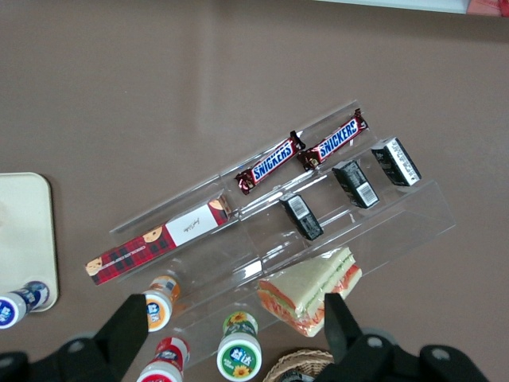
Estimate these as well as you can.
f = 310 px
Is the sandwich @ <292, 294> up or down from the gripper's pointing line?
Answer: Down
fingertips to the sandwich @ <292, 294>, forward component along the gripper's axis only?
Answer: About 207 millimetres
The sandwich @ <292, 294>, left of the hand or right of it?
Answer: Right
